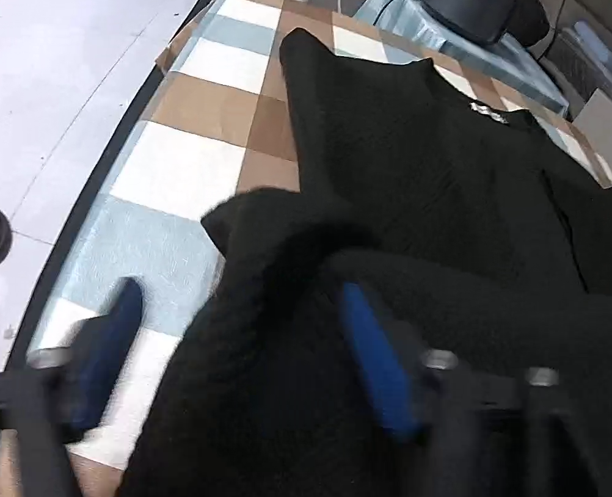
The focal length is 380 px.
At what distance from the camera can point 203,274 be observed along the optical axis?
204 millimetres

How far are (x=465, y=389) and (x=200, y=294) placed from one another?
0.154m

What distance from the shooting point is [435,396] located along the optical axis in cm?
7.5

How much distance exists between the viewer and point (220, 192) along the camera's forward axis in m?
0.239

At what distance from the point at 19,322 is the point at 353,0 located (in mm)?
1719

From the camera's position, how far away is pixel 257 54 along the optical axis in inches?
13.70

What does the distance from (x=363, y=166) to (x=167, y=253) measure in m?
0.151

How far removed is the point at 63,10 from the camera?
123.0 cm

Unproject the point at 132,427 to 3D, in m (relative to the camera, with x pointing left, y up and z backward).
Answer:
(0.075, -0.087, -0.149)

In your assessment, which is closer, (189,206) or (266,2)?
(189,206)

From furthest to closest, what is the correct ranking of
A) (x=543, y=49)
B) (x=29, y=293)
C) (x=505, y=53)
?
(x=543, y=49) > (x=505, y=53) > (x=29, y=293)

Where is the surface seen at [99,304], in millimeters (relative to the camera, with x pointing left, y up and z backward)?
(104, -32, -173)

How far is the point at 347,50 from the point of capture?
421mm

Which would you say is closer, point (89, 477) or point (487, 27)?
point (89, 477)

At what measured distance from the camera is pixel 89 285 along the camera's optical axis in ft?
0.577

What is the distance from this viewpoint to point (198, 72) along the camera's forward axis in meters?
0.300

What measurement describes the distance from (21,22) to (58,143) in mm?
925
